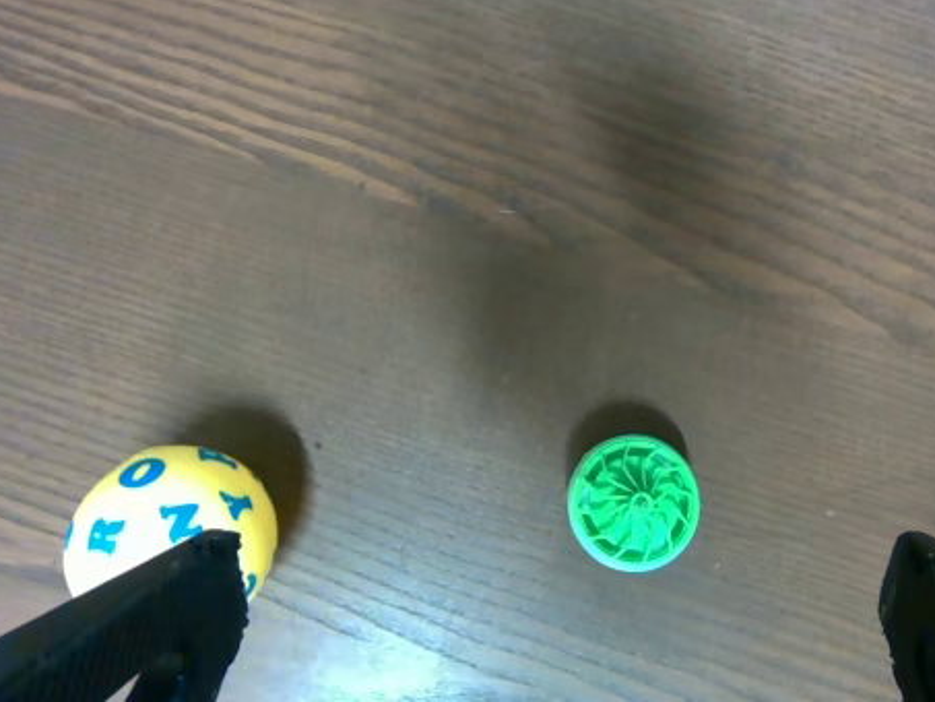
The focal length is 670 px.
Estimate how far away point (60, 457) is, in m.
0.273
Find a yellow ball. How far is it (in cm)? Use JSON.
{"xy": [180, 492], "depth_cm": 21.9}
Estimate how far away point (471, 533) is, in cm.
27.8
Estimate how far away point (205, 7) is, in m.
0.314
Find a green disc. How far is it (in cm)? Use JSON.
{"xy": [634, 494], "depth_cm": 25.7}
